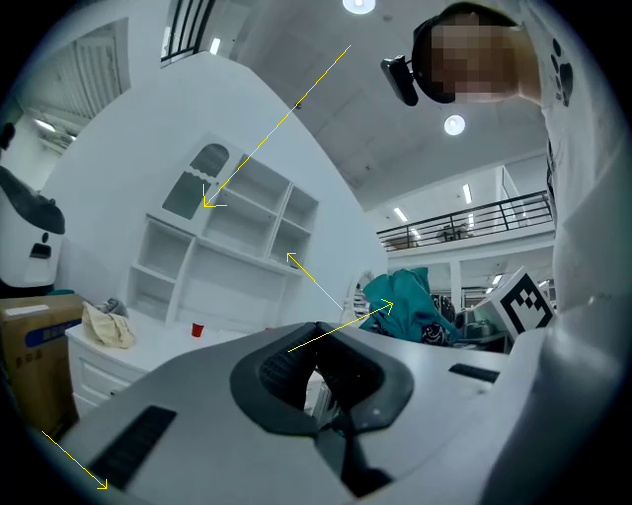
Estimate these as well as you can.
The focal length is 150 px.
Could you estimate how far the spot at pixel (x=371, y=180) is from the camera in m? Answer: 5.29 m.
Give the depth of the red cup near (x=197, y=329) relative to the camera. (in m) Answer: 0.63 m.
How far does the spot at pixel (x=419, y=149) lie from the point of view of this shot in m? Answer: 3.74 m.
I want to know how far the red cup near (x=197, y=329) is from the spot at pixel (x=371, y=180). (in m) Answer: 6.31 m.
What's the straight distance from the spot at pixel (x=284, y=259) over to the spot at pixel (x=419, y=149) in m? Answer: 5.57 m.
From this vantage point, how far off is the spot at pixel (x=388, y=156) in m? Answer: 4.30 m.
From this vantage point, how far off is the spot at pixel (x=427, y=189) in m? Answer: 4.34 m.
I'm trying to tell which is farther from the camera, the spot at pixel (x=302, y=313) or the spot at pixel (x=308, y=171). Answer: The spot at pixel (x=308, y=171).
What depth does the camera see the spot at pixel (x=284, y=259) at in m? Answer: 1.25 m.
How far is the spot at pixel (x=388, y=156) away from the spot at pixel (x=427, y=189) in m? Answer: 1.80 m.
